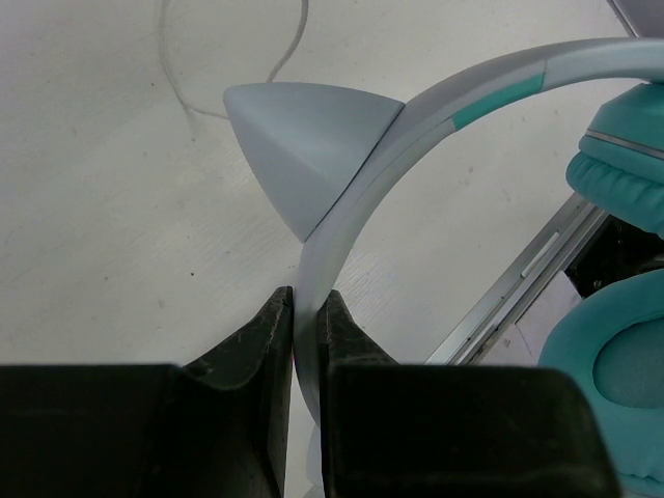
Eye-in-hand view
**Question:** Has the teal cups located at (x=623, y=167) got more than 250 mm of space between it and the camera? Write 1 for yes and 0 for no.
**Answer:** 0

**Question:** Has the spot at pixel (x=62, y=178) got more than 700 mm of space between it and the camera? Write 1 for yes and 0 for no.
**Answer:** 0

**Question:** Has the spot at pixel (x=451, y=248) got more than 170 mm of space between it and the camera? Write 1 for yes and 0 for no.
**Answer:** 1

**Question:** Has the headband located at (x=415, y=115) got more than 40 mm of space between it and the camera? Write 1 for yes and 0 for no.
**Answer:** 1

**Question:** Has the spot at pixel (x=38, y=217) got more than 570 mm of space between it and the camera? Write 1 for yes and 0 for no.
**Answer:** 0

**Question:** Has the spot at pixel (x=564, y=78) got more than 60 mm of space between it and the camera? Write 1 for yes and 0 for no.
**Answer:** 1

